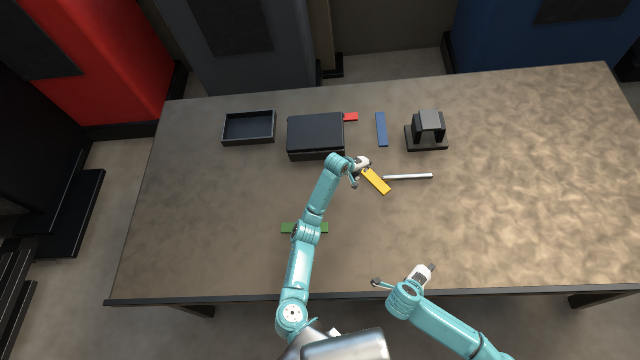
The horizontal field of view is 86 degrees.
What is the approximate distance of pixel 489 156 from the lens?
1.502 m

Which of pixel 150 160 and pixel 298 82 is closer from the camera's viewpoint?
pixel 150 160

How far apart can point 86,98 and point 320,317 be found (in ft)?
7.463

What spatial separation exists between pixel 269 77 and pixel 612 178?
2.060 metres

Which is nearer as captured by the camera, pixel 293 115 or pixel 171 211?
pixel 171 211

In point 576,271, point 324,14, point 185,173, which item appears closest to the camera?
point 576,271

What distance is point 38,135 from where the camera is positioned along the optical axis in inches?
94.88

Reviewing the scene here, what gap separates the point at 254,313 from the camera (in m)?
2.094

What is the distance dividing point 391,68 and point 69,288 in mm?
2924

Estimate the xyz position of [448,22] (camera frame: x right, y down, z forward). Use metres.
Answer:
(1.044, -1.280, 2.789)

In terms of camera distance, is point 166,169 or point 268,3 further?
point 268,3

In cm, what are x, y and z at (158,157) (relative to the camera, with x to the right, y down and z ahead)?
(-81.1, -11.3, 172.3)

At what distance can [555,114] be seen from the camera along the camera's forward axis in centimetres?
156.5

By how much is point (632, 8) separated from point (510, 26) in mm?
639

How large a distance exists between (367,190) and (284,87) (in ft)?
4.670

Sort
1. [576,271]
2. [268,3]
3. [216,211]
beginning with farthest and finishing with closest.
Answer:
[268,3]
[216,211]
[576,271]

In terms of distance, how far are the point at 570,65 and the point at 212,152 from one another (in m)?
1.816

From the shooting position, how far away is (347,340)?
2.567 ft

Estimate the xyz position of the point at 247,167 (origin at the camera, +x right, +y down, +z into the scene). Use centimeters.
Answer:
(-34.4, -5.9, 162.8)

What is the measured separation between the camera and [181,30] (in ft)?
7.107

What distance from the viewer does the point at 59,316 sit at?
2.233 meters

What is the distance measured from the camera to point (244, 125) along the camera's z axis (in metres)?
1.746

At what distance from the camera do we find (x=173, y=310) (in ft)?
7.096
